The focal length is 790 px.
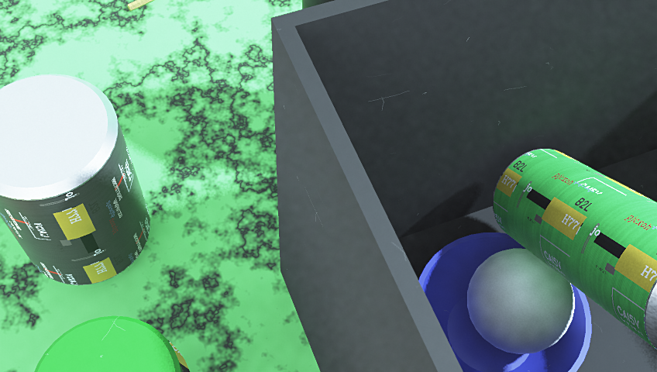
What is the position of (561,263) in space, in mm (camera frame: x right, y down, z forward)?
(109, 36, 368)

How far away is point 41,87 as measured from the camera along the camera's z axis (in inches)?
15.55

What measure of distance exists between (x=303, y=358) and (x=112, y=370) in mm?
157

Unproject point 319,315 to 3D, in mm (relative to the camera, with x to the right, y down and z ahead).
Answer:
(-4, 63, 382)

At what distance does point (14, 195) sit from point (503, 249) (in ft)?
0.86

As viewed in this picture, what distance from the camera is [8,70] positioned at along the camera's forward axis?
53.6cm

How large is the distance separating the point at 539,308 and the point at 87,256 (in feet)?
0.79

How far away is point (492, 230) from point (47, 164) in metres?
0.26

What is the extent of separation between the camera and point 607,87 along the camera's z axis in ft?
1.36

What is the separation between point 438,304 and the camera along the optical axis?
1.468 ft

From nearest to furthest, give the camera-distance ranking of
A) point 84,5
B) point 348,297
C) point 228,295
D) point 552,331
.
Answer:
point 348,297
point 552,331
point 228,295
point 84,5

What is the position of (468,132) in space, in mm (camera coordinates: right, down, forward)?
(71, -27, 397)

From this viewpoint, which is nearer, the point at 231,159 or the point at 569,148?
the point at 569,148

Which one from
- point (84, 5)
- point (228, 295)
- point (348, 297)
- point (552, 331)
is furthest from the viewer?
point (84, 5)

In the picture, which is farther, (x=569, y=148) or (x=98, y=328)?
(x=569, y=148)

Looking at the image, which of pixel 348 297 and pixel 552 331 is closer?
pixel 348 297

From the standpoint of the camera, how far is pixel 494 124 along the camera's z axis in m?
0.40

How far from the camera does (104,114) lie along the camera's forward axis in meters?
0.39

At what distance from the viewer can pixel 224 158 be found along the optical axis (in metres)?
0.51

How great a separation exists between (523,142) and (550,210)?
0.218ft

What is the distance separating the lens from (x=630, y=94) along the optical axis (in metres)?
0.43

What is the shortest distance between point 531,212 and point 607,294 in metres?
0.07

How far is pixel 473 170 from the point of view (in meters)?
0.44
